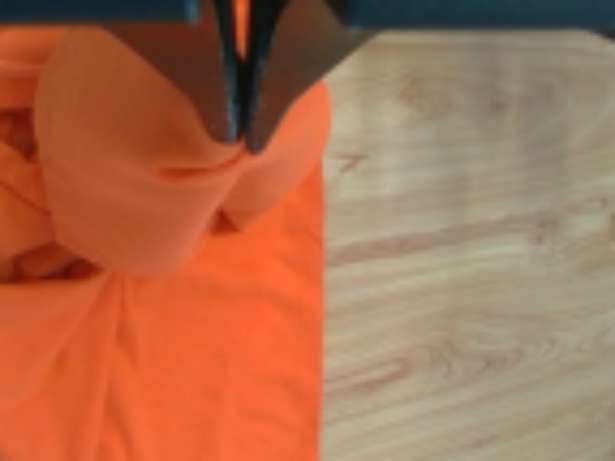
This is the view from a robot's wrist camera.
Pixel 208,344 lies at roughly 39 cm from the camera.
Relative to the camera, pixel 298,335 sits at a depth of 42 cm.
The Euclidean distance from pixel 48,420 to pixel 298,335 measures 17 cm.
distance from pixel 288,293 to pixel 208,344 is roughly 6 cm
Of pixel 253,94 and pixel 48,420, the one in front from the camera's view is pixel 253,94.
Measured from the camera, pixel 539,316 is 54 cm away.
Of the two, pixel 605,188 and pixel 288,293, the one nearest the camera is pixel 288,293.
